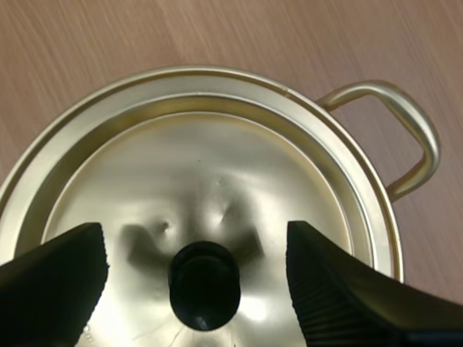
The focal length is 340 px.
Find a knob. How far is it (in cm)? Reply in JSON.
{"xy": [204, 284], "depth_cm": 11.4}
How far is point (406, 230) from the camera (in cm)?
22.1
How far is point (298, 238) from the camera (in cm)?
11.0
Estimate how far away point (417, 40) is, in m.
0.24
